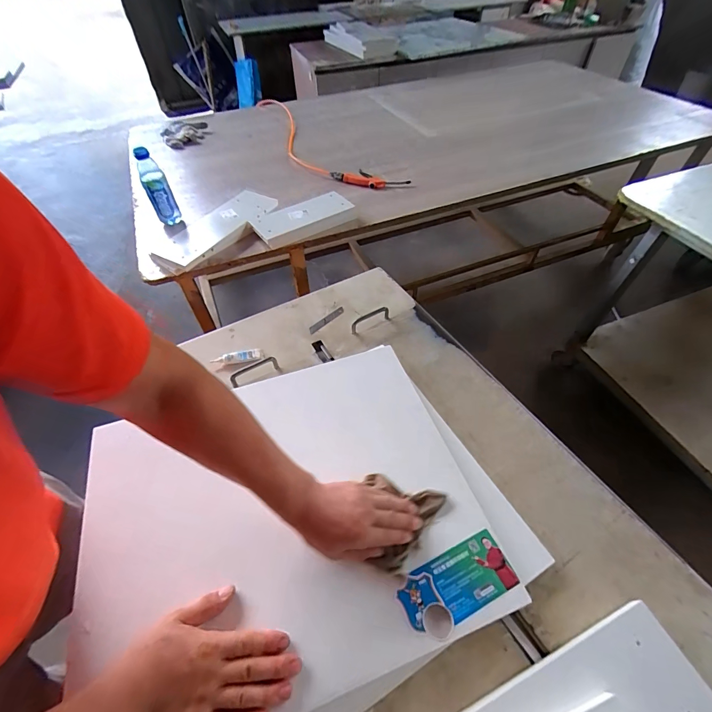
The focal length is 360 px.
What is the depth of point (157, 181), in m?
0.995
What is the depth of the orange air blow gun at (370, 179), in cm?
123.4
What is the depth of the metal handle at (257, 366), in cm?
70.7
